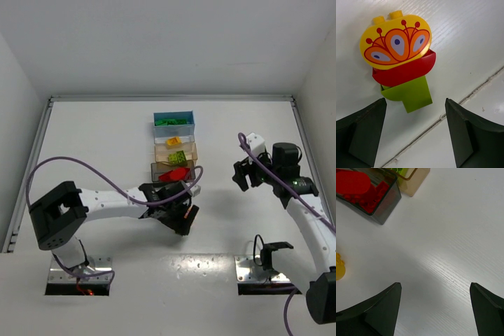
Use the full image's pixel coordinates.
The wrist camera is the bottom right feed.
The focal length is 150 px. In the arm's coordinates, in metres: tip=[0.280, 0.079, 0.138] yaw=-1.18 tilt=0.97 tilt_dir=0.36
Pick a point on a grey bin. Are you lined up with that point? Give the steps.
Grey bin: pixel (361, 191)
Going straight down, the gripper lands at: (432, 283)
Error right in the picture ~ -0.117 m
Error up in the picture ~ 0.151 m
Picture right, in the arm's axes = (cos(yaw), sin(yaw)) = (cos(-1.18), sin(-1.18)) = (0.381, -0.925)
Picture up, in the arm's axes = (-sin(yaw), cos(yaw)) = (0.925, 0.381)
Move = error right * picture right + error up * picture up = -0.117 * (0.381, -0.925) + 0.151 * (0.925, 0.381) = (0.095, 0.166) m
New position = tip + move = (0.280, 0.079) + (0.095, 0.166) = (0.375, 0.245) m
Length of the move = sqrt(0.095**2 + 0.166**2) = 0.191 m
Lined up (within 0.02 m)? 0.191 >= 0.02, so no
